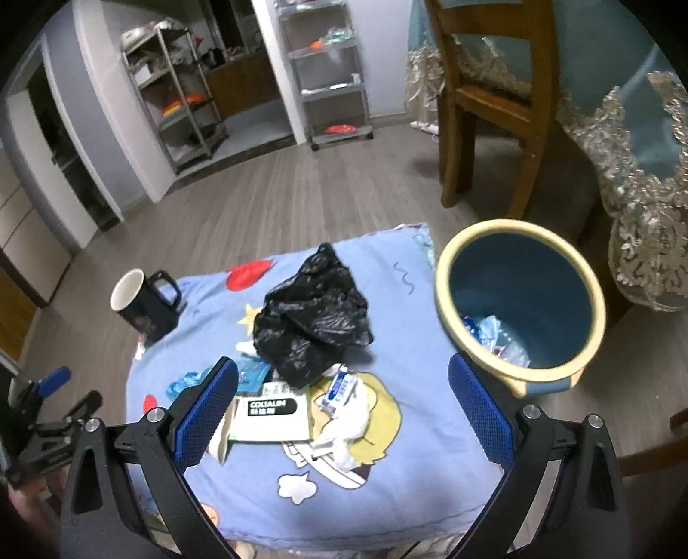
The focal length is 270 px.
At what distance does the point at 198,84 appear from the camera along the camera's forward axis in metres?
1.93

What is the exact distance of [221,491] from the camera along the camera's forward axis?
0.709 feet

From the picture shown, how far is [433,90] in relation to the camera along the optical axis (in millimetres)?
597

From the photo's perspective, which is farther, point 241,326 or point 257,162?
point 257,162

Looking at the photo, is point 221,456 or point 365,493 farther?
point 221,456

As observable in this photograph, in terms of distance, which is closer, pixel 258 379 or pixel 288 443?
pixel 288 443

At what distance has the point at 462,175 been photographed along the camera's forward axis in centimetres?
76.9

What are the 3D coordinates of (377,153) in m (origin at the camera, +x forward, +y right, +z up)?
(1.134, 0.155, 0.614)

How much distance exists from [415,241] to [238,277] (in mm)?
297

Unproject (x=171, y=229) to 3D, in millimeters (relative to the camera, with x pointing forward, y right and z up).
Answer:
(1125, -883, 275)

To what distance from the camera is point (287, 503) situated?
20.8 cm

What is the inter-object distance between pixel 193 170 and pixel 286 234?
145.8cm

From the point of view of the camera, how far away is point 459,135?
2.016ft

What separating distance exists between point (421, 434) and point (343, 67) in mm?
1541

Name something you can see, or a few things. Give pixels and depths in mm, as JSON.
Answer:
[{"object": "cartoon-print blue cloth", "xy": [412, 481], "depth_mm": 203}]

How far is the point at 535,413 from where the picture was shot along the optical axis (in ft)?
0.20

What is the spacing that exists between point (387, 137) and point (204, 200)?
1035 mm

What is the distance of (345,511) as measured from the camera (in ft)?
0.64
